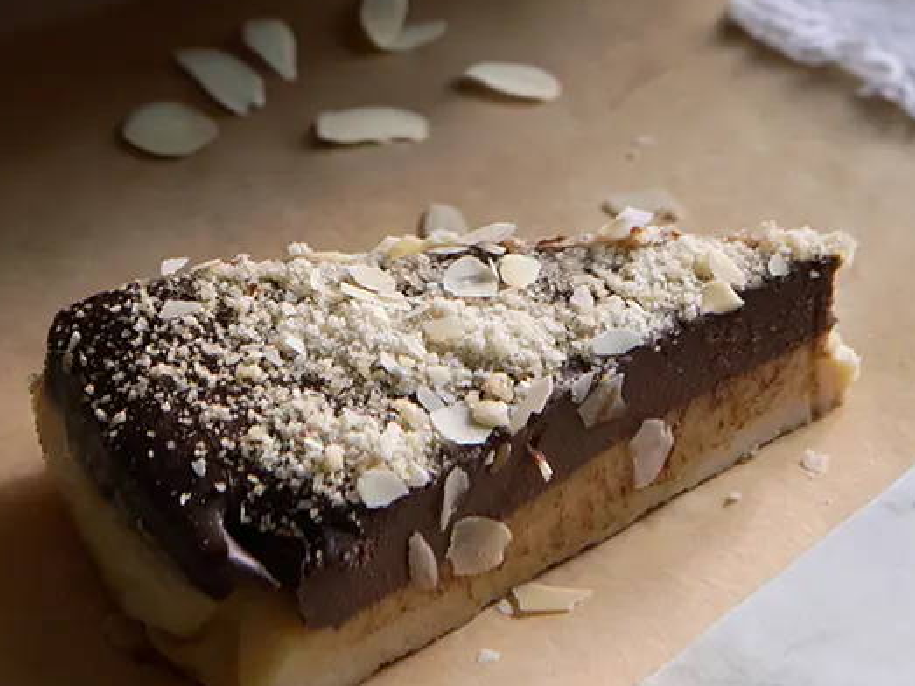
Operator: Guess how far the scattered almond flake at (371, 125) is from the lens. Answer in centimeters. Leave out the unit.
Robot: 38.4
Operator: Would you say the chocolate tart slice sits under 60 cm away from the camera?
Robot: yep
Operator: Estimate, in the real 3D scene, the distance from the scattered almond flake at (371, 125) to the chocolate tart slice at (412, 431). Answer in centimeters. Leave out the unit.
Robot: 9.8
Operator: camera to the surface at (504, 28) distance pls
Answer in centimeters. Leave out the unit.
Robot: 40.9
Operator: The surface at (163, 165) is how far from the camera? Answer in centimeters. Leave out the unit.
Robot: 37.7
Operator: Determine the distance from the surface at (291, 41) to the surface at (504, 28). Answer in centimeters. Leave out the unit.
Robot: 3.6
